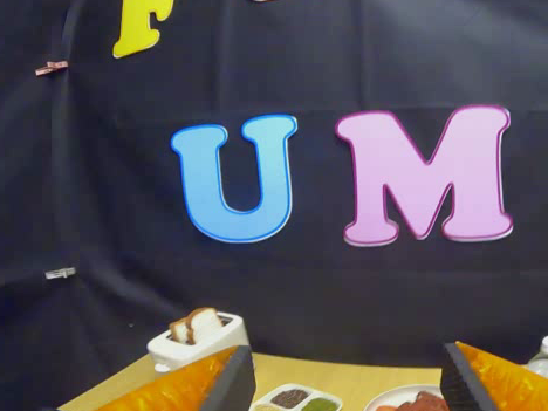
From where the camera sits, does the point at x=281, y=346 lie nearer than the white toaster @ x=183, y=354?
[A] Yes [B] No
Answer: [B]
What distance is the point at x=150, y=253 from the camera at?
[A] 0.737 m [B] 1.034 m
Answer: [B]
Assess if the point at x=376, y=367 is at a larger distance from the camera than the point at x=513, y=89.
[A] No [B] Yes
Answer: [B]
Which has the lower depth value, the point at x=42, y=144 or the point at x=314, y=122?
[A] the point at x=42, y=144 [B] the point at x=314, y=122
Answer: [B]
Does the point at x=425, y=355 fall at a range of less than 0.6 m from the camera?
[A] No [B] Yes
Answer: [A]
